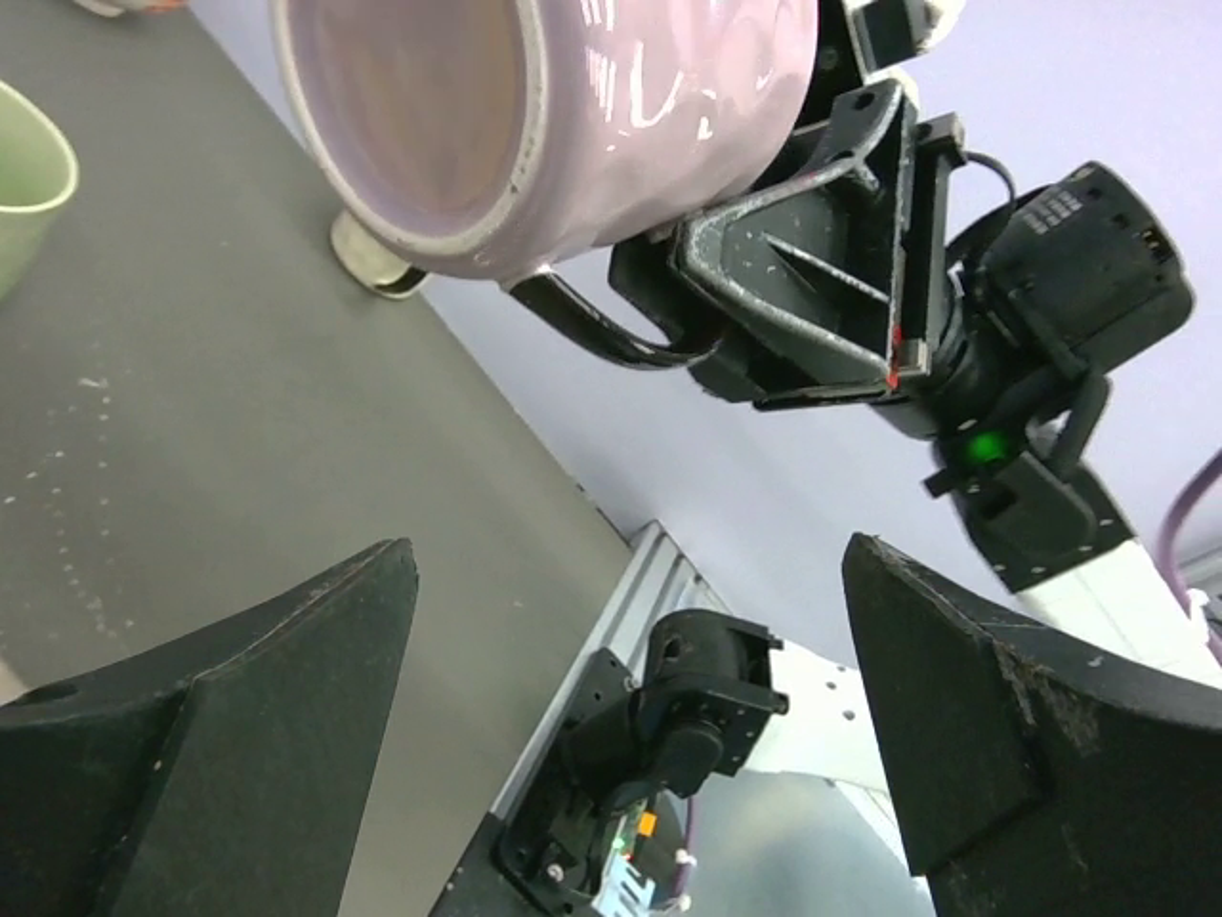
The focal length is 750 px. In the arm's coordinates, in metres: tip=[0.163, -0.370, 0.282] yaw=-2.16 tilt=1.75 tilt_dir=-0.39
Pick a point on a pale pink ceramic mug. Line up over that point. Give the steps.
Pale pink ceramic mug: at (503, 138)
Where the gripper would land: below the image
Gap right in the image ~ -0.067 m
Gap up in the image ~ 0.031 m
Image right, in the arm's axes = (cos(yaw), sin(yaw)) = (cos(-2.16), sin(-2.16)) = (-0.556, -0.831)
Image up, in the arm's axes = (-sin(yaw), cos(yaw)) = (0.831, -0.556)
Move = gap right * image right + gap up * image up = -0.067 * (-0.556, -0.831) + 0.031 * (0.831, -0.556) = (0.063, 0.038) m
New position = tip + move = (0.163, -0.370) + (0.063, 0.038) = (0.226, -0.332) m
Distance to move = sqrt(0.063**2 + 0.038**2) = 0.074 m
Lined up already (within 0.02 m)? 0.074 >= 0.02, so no
